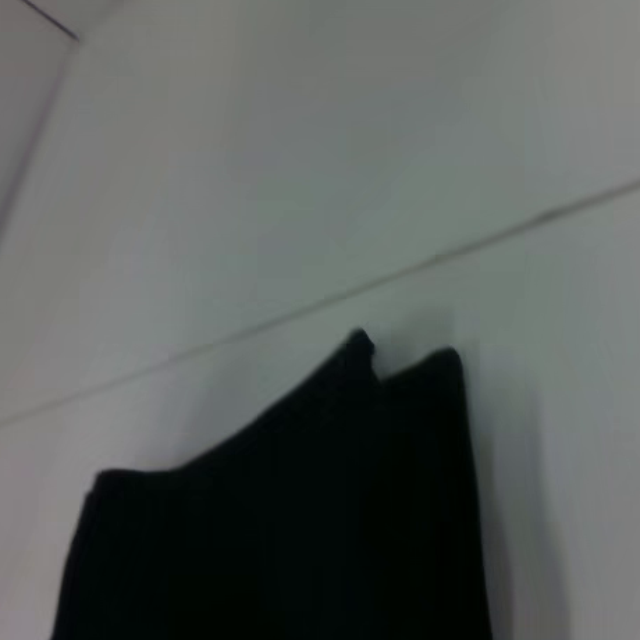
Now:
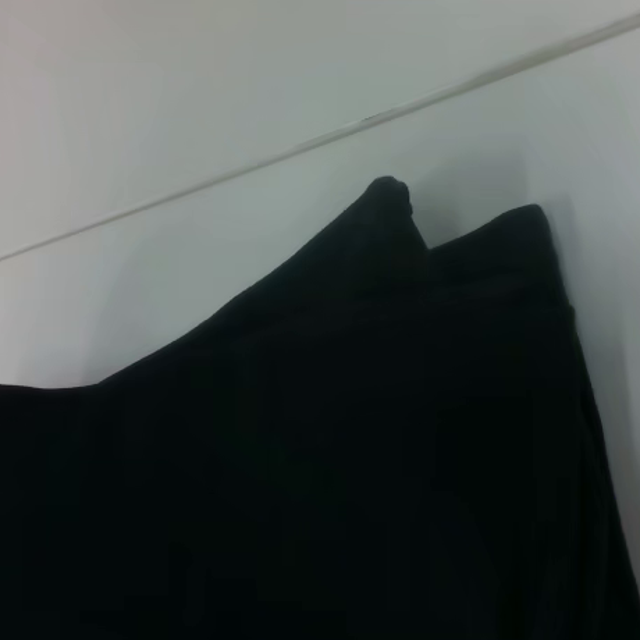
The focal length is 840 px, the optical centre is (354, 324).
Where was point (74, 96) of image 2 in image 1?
[184, 259]
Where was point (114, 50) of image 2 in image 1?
[211, 226]
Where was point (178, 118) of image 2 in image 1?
[248, 279]
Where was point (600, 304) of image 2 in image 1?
[482, 417]
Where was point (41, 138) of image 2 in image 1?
[161, 290]
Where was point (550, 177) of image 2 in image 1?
[463, 330]
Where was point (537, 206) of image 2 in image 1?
[453, 350]
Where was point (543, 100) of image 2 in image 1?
[464, 277]
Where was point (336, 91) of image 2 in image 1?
[345, 263]
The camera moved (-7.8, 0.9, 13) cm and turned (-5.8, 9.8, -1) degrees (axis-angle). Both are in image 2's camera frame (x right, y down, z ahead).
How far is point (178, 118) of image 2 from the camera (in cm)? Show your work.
Match in image 1: (248, 279)
Lens distortion: small
Corrected for the turn = (248, 279) rotated by (5.8, -9.8, 1) degrees = (97, 186)
Shift in x = 97 - 178 = -81 px
Pixels from centre = 97 - 354 = -257 px
Depth = (focal length * move right - pixels from centre * move ahead) / shift = (840 * (-7.8) - (-257) * 13) / (-81) = (-6552 - (-3341)) / (-81) = -3211 / (-81) = 39.6 cm
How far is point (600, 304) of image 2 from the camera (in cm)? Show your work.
Match in image 1: (482, 417)
Lens distortion: small
Corrected for the turn = (482, 417) rotated by (5.8, -9.8, 1) degrees = (336, 332)
Shift in x = 336 - 600 = -264 px
Pixels from centre = 336 - 354 = -18 px
Depth = (focal length * move right - pixels from centre * move ahead) / shift = (840 * (-7.8) - (-18) * 13) / (-264) = (-6552 - (-234)) / (-264) = -6318 / (-264) = 23.9 cm
